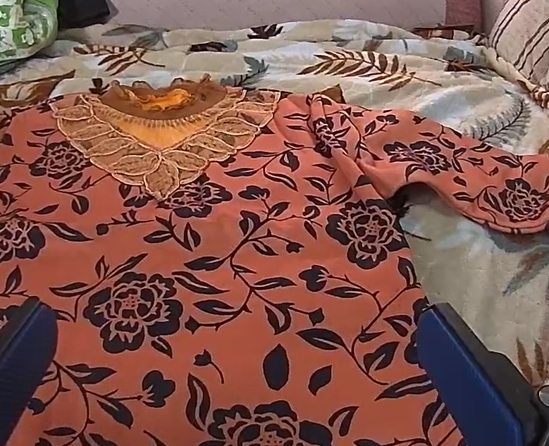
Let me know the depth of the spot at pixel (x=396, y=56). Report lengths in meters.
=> around 0.628 m
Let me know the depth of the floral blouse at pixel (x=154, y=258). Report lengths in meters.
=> around 0.336 m
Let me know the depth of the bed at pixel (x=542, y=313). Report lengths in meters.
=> around 0.313 m
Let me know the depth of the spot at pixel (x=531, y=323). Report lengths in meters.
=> around 0.307 m
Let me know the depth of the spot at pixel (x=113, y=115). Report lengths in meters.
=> around 0.487 m
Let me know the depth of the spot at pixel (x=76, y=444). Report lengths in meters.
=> around 0.225 m
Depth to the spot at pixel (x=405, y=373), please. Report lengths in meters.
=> around 0.279 m
